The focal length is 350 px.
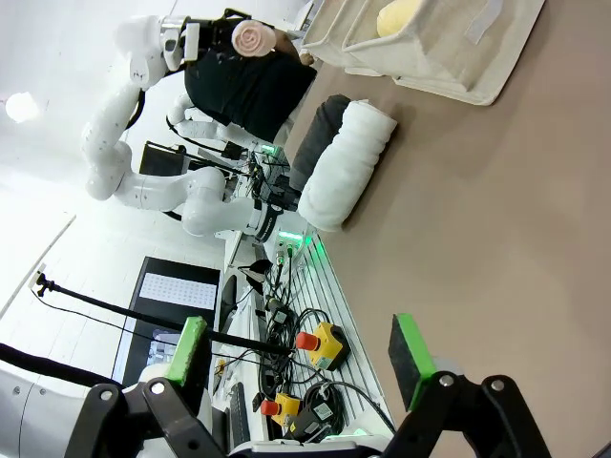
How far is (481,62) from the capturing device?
0.310m

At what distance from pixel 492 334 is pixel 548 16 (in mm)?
341

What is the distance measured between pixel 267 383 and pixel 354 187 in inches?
29.11

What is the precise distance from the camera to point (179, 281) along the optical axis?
4.586 ft

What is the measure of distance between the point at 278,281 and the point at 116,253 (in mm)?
3165

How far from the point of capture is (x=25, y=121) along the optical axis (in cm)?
359.6

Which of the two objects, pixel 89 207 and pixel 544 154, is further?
pixel 89 207

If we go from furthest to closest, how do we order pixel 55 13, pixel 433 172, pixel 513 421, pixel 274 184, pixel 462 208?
pixel 55 13 → pixel 274 184 → pixel 433 172 → pixel 462 208 → pixel 513 421

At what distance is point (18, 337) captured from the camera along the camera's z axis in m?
2.149

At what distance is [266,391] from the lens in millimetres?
975

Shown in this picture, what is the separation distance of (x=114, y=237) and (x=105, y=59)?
7.754 ft

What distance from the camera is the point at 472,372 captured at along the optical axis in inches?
10.34

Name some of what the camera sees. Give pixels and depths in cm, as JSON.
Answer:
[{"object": "white towel", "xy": [347, 162], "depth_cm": 50.5}]

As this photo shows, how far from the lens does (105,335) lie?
270.9 centimetres

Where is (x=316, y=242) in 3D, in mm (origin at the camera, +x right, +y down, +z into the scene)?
(31, 20, 1040)

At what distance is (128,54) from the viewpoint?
62.4cm

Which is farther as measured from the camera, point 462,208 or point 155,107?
point 155,107

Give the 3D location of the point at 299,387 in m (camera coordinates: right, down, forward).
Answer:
(-0.018, 0.398, 0.844)
